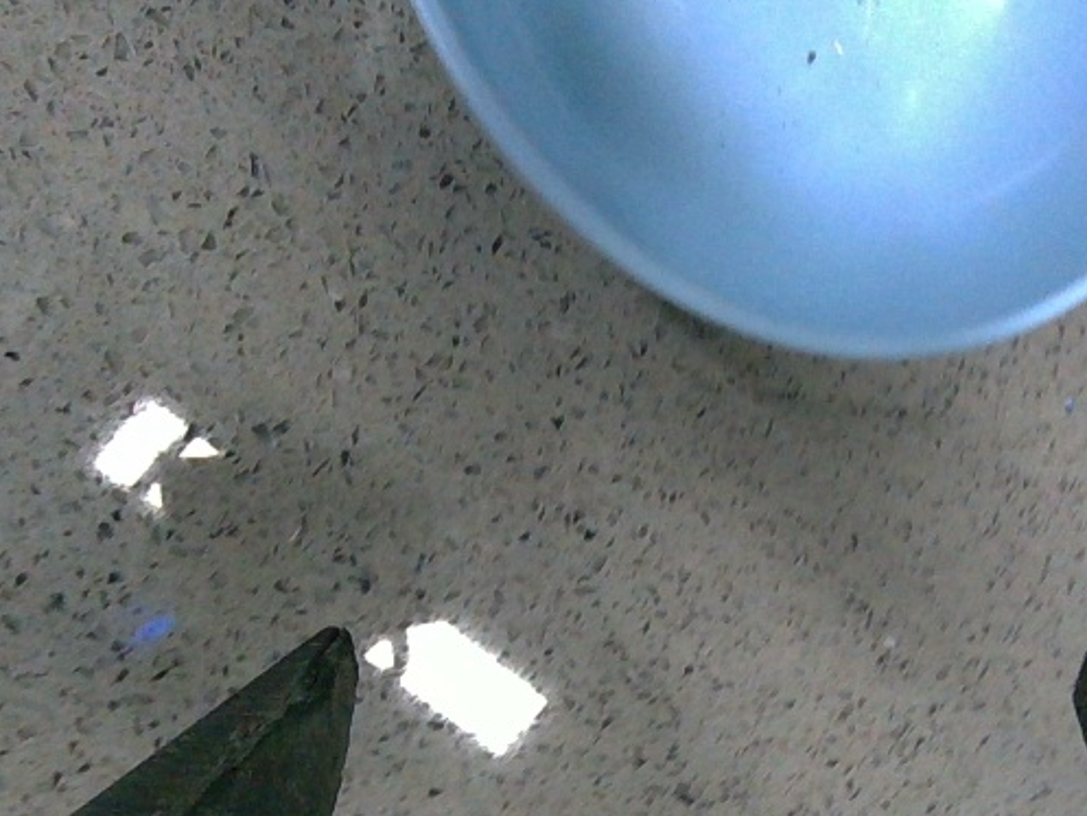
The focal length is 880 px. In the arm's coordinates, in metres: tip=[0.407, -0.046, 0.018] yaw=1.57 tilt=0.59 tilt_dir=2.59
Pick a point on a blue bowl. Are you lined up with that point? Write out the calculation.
Blue bowl: pixel (860, 162)
Where the gripper would land: (555, 589)
Offset right in the image ~ 0.053 m
Offset up in the image ~ 0.082 m
Image right, in the arm's axes = (cos(yaw), sin(yaw)) = (cos(1.57), sin(1.57)) = (0.001, 1.000)
Image up, in the arm's axes = (-sin(yaw), cos(yaw)) = (-1.000, 0.001)
Move = offset right * image right + offset up * image up = 0.053 * (0.001, 1.000) + 0.082 * (-1.000, 0.001) = (-0.082, 0.053) m
Target = tip + move = (0.407, -0.046) + (-0.082, 0.053) = (0.325, 0.007) m
Length of the move = sqrt((-0.082)**2 + 0.053**2) = 0.098 m
Lined up (within 0.02 m)? 0.098 >= 0.02, so no
